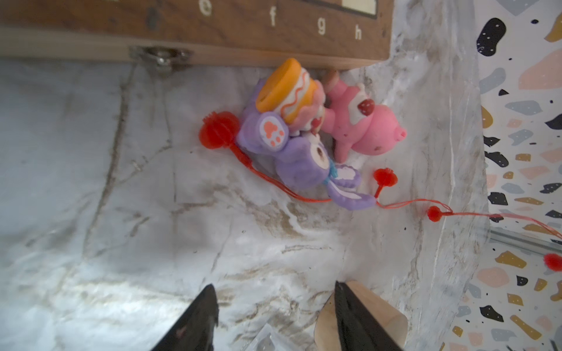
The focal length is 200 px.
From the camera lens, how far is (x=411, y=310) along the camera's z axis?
1.053 feet

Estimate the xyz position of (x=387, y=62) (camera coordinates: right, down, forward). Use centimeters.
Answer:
(9.2, -9.4, 16.5)

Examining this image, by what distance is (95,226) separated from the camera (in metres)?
0.085

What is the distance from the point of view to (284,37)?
3.17 inches

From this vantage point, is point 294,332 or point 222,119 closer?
point 222,119

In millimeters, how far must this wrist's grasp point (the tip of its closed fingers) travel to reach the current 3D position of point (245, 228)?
42

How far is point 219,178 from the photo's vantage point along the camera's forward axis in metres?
0.109

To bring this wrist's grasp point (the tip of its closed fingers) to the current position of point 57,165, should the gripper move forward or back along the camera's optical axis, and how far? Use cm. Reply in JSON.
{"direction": "back", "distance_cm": 2.0}

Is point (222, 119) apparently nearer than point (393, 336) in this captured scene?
Yes

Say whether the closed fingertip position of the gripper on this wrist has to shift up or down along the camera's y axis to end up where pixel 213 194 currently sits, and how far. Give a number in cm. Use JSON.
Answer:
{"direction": "up", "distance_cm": 4.4}

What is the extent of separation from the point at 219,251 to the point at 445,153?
311mm

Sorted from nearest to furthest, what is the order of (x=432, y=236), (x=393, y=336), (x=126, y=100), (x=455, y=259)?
(x=126, y=100) < (x=393, y=336) < (x=432, y=236) < (x=455, y=259)

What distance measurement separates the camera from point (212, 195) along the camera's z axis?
109mm

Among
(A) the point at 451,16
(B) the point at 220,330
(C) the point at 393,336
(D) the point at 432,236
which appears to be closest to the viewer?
(B) the point at 220,330

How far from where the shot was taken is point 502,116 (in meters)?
0.336

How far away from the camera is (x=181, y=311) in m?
0.113

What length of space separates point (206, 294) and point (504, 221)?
75.8 centimetres

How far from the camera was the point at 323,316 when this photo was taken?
185 mm

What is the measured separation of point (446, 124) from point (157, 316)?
34.3cm

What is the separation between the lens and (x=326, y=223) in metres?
0.164

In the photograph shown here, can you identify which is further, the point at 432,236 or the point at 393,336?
the point at 432,236

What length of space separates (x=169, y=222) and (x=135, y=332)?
0.187 feet

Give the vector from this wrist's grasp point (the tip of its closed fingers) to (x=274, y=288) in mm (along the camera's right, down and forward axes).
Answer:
(-3, 24, 53)

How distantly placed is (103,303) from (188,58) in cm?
11.1

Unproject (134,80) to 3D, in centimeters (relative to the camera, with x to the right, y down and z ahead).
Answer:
(-6.0, -4.0, 8.2)

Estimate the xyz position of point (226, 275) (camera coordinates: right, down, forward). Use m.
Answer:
(-0.032, 0.055, 0.124)

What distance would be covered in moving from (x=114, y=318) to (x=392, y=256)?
0.877ft
